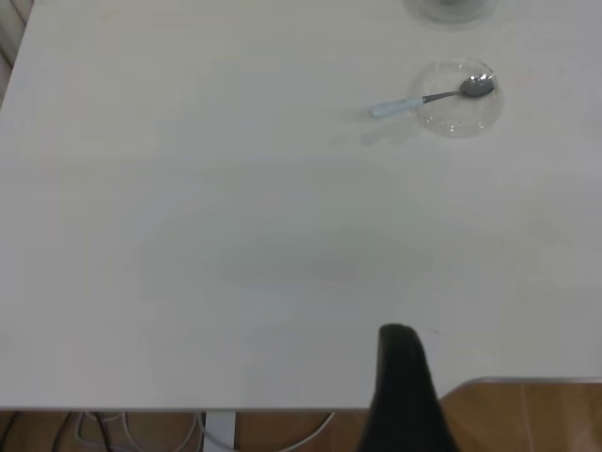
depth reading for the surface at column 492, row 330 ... 47 cm
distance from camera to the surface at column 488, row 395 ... 126 cm
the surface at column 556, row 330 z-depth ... 47 cm
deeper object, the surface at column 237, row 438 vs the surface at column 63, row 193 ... the surface at column 237, row 438
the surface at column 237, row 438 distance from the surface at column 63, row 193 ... 84 cm
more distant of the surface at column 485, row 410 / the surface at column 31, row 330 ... the surface at column 485, row 410
